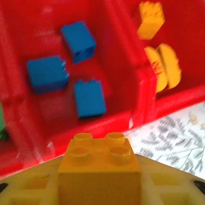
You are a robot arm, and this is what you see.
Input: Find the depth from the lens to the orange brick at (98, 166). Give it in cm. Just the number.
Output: 6.6
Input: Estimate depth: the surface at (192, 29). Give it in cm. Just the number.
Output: 22.5
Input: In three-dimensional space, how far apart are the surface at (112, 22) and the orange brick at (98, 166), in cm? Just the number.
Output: 15.3
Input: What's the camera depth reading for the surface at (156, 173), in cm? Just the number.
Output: 7.1
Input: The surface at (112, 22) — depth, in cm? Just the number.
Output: 17.2
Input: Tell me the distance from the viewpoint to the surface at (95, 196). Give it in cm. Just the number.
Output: 6.5
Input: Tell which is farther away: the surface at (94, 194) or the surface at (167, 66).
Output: surface at (167, 66)
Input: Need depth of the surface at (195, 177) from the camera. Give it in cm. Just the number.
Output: 6.6
